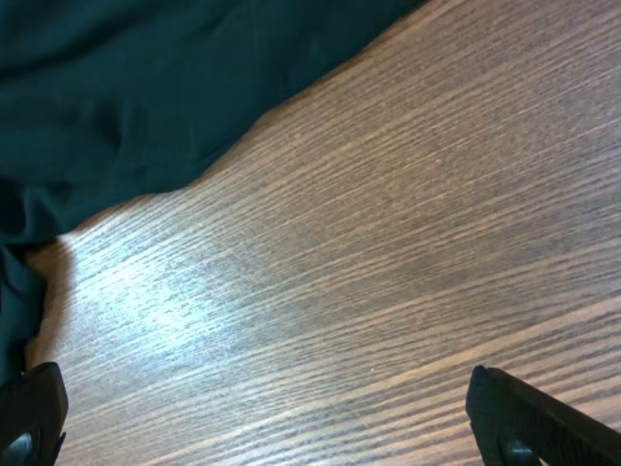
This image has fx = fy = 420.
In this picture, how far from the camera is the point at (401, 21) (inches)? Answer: ~6.6 inches
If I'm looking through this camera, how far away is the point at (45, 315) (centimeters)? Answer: ~22.4 centimeters
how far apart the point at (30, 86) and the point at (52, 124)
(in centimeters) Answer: ~2.6 centimeters
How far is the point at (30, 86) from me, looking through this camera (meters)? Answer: ~0.214 meters
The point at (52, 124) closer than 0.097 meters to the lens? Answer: no
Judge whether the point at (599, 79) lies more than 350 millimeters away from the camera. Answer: no
